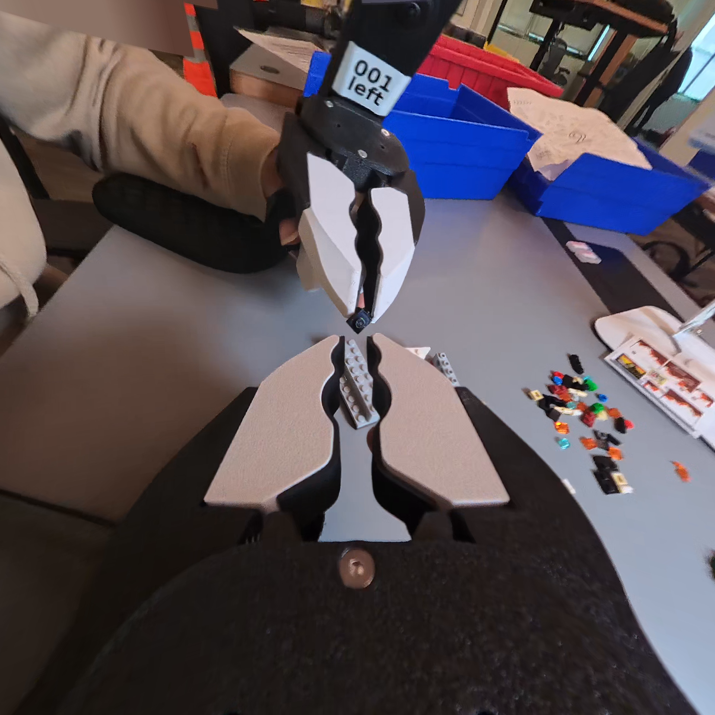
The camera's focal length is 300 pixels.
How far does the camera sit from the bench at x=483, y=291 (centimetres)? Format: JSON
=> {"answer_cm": 34.5}
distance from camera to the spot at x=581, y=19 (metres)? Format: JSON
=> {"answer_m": 2.239}
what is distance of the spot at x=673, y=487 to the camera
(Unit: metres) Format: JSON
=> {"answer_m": 0.241}
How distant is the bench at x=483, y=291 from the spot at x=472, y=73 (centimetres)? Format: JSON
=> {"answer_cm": 55.0}
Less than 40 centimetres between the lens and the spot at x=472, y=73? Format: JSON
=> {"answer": false}
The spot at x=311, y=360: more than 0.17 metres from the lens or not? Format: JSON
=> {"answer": false}
